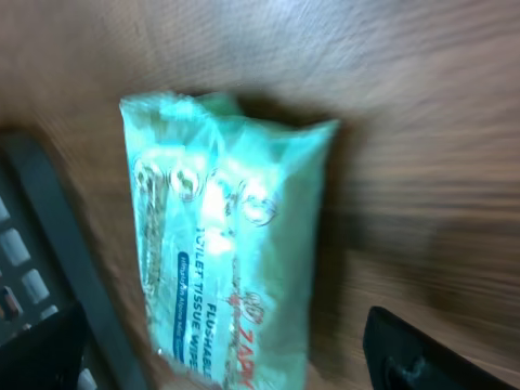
**In end-effector terms, how much left/right and up/down until the tool tip points at the green-and-white package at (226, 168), in mm? No need to be exact. Say it as you would aloud.**
Right zero millimetres, up thirty-four millimetres.

